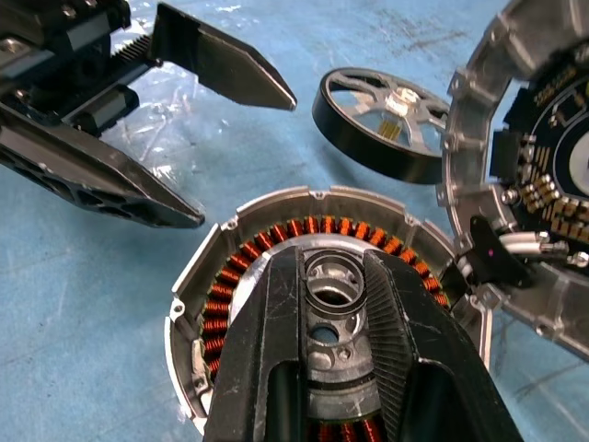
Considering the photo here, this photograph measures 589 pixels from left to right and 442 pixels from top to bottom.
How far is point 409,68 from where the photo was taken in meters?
0.25

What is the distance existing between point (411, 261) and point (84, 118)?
0.13 metres

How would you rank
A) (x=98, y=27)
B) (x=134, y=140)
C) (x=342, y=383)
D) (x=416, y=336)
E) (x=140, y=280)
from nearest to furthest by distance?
(x=416, y=336) → (x=342, y=383) → (x=98, y=27) → (x=140, y=280) → (x=134, y=140)

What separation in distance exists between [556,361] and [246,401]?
0.411ft

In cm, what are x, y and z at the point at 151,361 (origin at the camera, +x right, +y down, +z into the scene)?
(-5.0, 4.9, 13.1)

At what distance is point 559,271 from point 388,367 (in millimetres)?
54

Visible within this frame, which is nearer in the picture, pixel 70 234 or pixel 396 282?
pixel 396 282

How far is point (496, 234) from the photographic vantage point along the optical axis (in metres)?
0.10

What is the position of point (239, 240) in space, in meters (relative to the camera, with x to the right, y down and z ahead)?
(-0.018, 0.006, 0.130)

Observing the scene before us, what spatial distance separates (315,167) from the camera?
0.19m

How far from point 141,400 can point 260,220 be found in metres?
0.07

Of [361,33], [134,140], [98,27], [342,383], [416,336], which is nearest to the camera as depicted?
[416,336]

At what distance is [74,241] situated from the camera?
0.539ft

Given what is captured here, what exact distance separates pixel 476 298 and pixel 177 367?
0.293 feet

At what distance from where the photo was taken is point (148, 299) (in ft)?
0.48

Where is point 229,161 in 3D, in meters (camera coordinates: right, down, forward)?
(-0.033, -0.034, 0.195)

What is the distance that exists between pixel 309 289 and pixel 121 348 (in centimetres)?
8.1

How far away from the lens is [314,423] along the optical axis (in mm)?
83

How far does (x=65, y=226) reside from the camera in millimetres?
170

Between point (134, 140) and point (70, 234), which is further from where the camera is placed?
point (134, 140)

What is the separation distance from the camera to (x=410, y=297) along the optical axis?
0.07m

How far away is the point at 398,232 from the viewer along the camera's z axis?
0.13 metres
